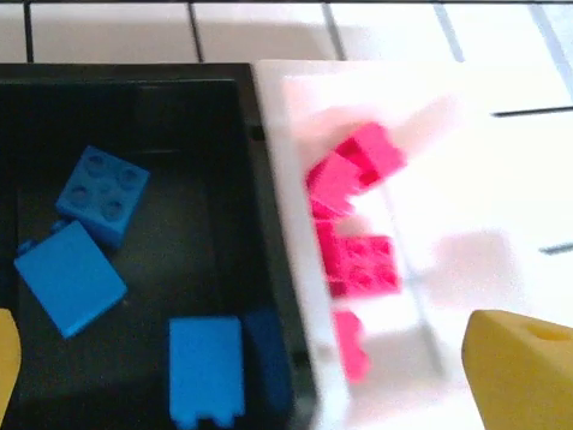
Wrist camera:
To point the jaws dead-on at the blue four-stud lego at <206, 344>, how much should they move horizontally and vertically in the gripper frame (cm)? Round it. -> Centering the claw on the blue four-stud lego at <206, 344> means moving it 1 cm to the left and 9 cm down.
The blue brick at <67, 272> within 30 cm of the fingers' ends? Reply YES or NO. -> YES
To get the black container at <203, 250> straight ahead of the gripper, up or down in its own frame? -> For pointing at the black container at <203, 250>, the required vertical shift in the tool frame is down.
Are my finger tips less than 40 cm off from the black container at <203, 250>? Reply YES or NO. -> YES
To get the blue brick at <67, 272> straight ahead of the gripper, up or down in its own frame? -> In the tool frame, pointing straight at the blue brick at <67, 272> requires the gripper to move down.
